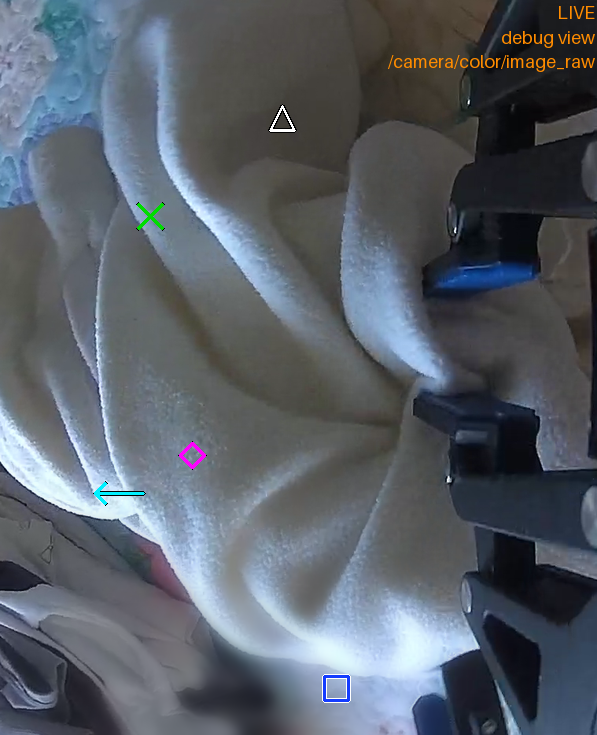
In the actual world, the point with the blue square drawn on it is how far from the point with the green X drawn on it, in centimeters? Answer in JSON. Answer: {"value_cm": 35.1}
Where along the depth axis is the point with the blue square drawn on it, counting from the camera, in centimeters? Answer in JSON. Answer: {"value_cm": 38.2}
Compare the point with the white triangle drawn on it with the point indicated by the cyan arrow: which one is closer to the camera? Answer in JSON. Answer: {"value": "point with the white triangle drawn on it"}
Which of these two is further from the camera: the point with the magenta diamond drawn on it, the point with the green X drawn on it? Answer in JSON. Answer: {"value": "point with the green X drawn on it"}
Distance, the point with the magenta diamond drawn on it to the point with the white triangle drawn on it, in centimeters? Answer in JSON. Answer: {"value_cm": 11.8}
